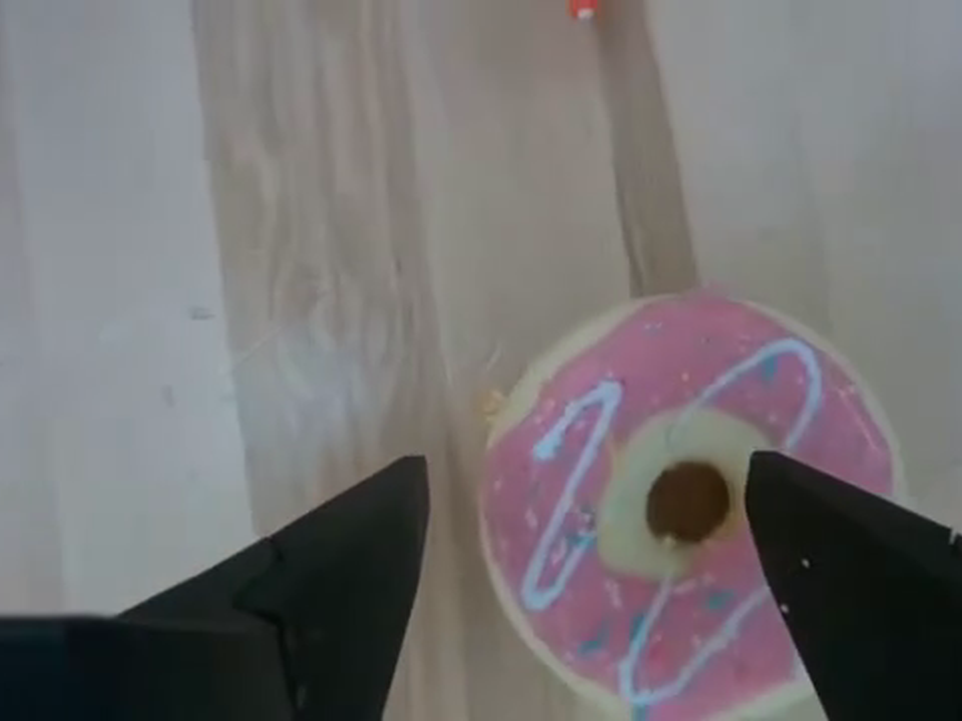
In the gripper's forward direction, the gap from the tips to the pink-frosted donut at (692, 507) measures 0.8 centimetres.
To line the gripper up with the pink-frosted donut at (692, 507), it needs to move 1.9 centimetres right.
